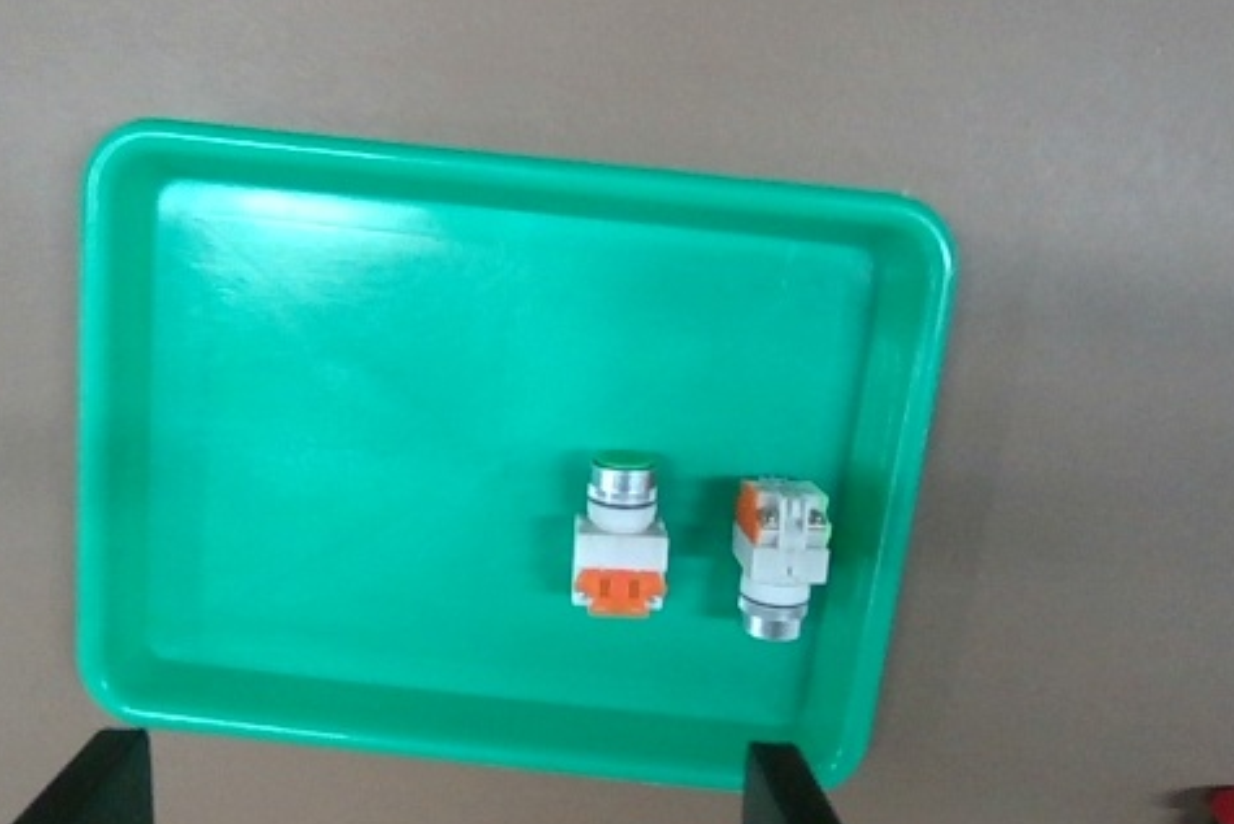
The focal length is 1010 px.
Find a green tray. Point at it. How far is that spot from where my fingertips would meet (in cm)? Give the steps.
Where the fingertips would meet: pixel (449, 800), depth: about 16.4 cm
Green tray: pixel (326, 409), depth: about 42.5 cm
Forward = object depth - fingertip depth = 42.5 - 16.4 = 26.1 cm
Right of the fingertips: about -6.8 cm
Down from the fingertips: about -6.6 cm
Distance = sqrt(forward^2 + right^2 + down^2) = sqrt(26.1^2 + (-6.8)^2 + (-6.6)^2) = 27.8 cm
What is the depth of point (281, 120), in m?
0.40
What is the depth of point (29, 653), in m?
0.45
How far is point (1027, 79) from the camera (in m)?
0.39
